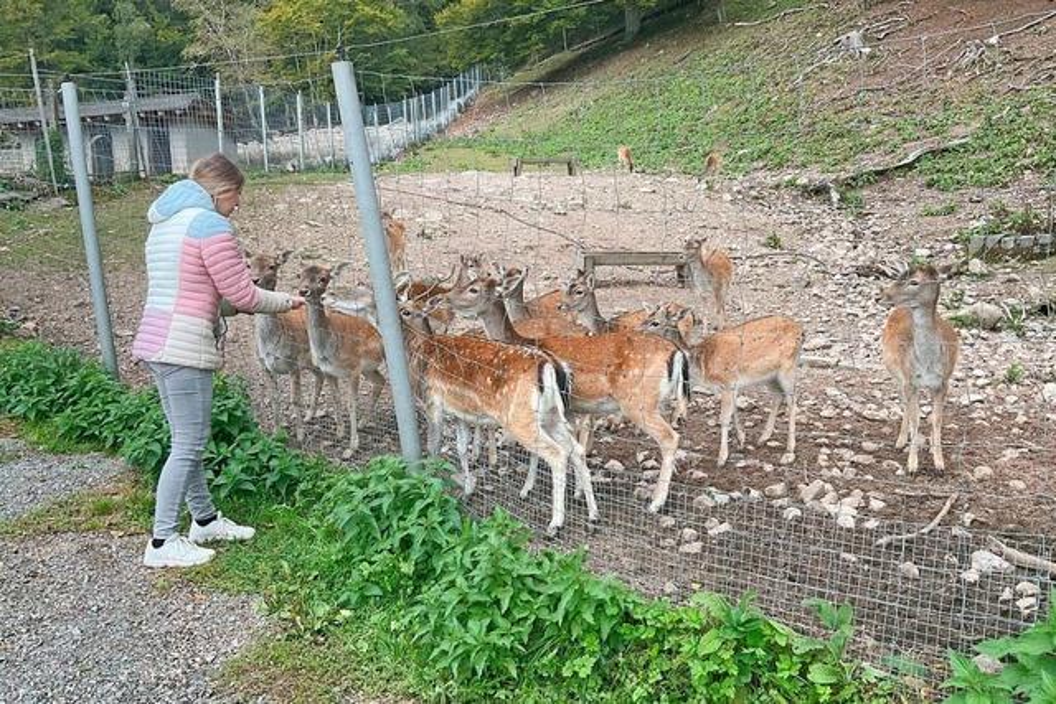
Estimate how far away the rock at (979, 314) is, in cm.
839.8
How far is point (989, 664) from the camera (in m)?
3.744
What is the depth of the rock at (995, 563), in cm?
453.1
